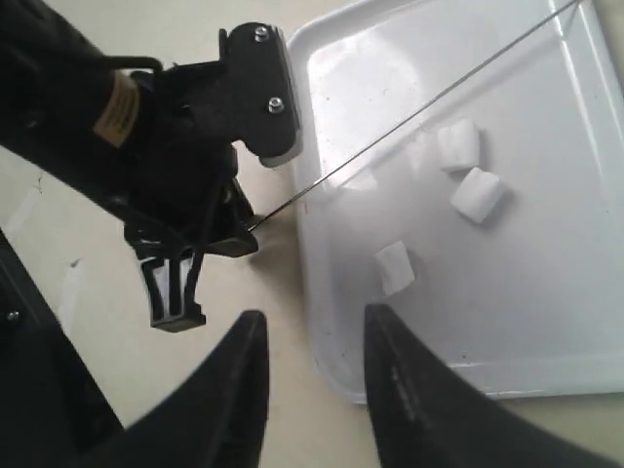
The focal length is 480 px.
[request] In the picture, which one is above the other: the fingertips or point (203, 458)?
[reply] The fingertips appear above point (203, 458) in the picture.
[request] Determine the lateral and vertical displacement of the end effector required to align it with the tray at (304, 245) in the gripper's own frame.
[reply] You'd move 0.3 cm left and 5.7 cm down.
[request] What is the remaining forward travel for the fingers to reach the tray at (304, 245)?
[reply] 18.9 cm more.
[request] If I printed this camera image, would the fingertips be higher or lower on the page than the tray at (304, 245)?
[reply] In the camera image, the fingertips appear lower than the tray at (304, 245).
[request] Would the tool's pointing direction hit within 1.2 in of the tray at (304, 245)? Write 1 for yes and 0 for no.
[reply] 0
